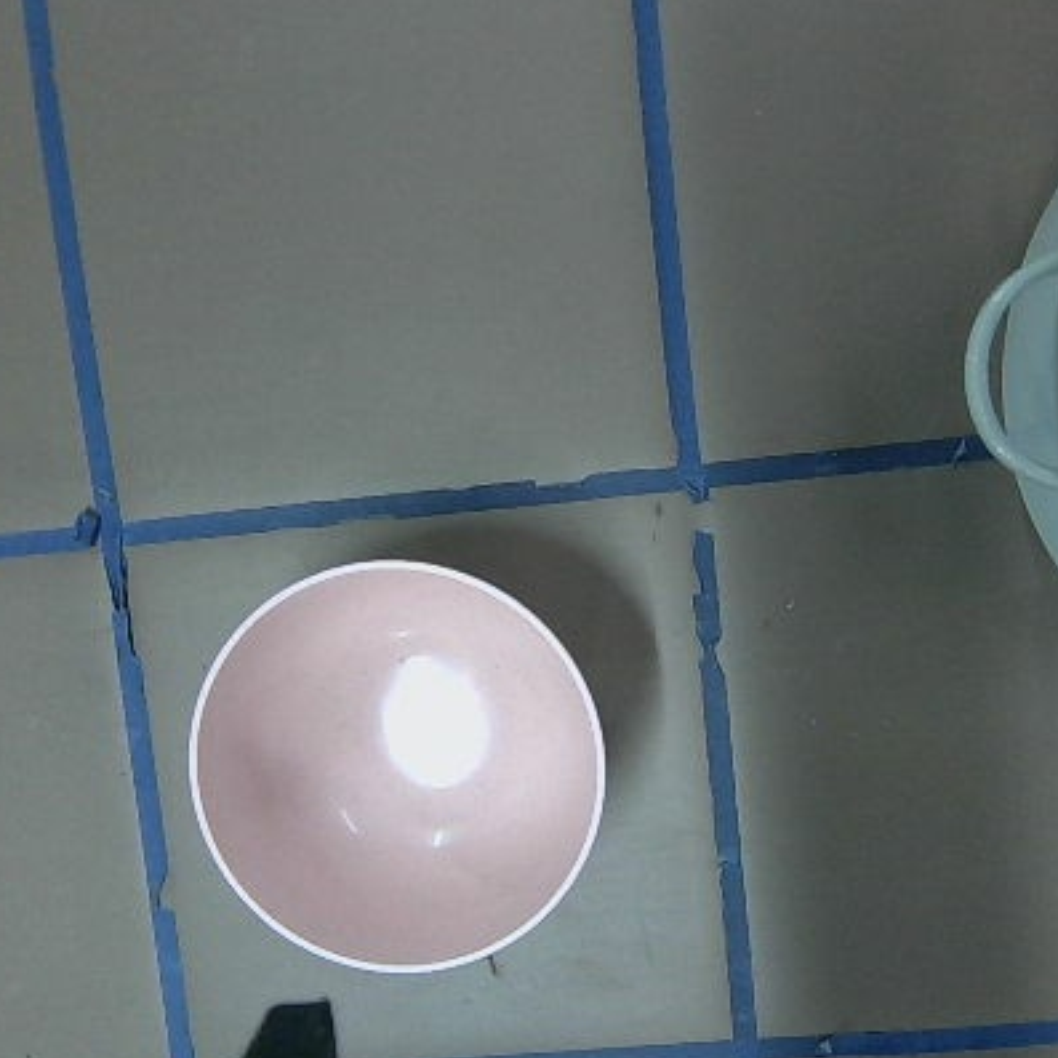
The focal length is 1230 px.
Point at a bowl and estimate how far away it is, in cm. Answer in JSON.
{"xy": [398, 736], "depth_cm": 50.1}
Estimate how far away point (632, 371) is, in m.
0.485
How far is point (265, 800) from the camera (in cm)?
47.3
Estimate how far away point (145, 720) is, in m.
0.514
